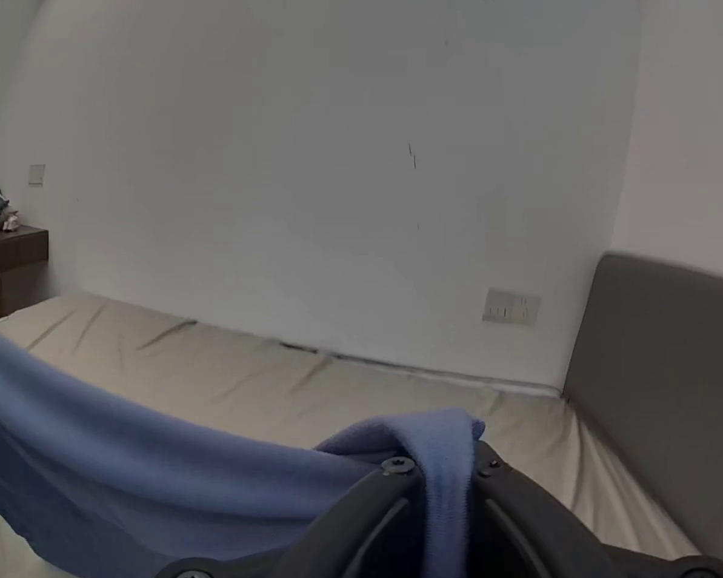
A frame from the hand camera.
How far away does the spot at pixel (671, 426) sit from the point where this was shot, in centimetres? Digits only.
43.8
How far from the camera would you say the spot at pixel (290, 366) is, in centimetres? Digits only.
102.9
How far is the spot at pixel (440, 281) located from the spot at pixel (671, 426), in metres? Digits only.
0.733
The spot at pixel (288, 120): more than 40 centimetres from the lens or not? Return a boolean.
True
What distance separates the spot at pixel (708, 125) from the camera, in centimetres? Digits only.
45.8
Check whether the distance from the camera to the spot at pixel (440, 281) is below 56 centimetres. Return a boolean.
False
